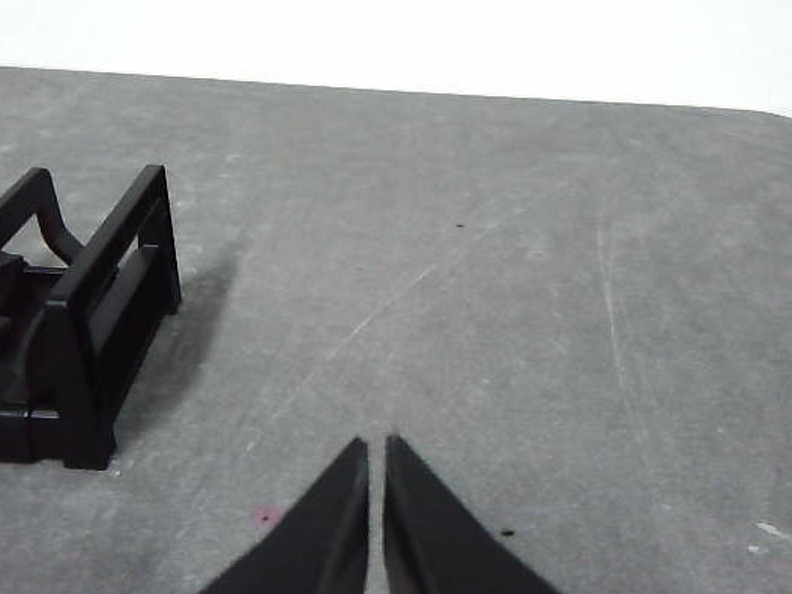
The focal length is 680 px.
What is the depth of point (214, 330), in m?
0.346
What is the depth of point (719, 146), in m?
0.615
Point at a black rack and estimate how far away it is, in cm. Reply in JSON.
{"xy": [12, 358], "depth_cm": 28.0}
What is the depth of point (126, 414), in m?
0.293
